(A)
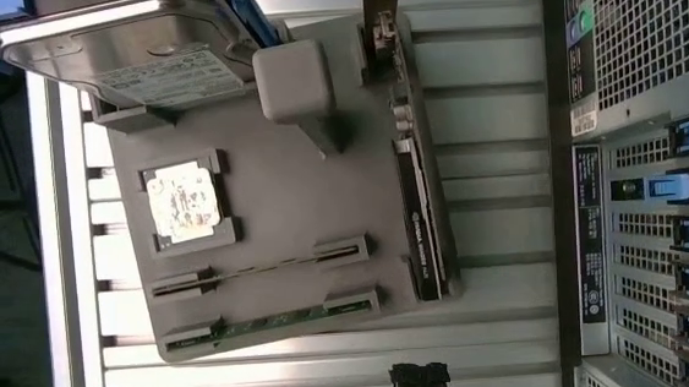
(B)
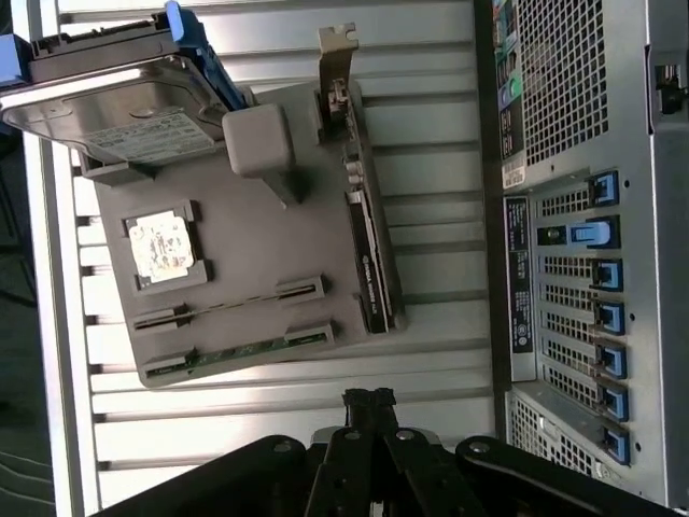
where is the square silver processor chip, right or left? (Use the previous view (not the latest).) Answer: Left
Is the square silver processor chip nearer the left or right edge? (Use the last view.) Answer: Left
